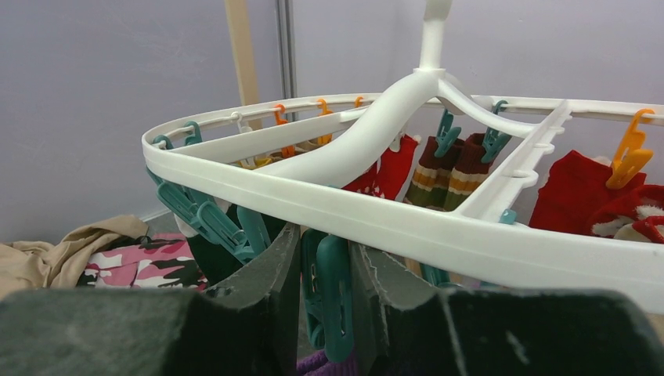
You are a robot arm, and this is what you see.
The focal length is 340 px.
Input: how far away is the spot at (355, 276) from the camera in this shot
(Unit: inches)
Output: 4.5
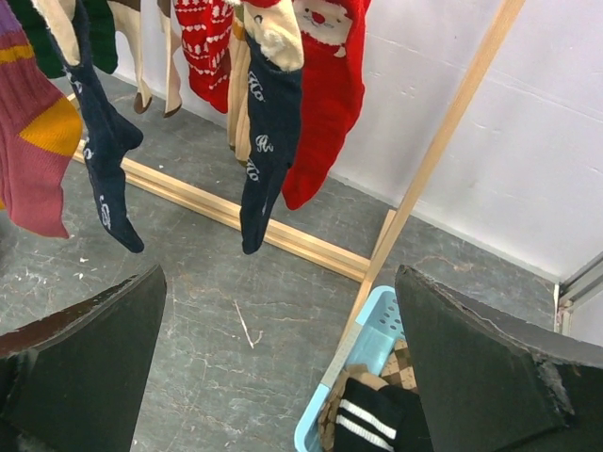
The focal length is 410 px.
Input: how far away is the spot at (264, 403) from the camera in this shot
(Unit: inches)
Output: 17.8
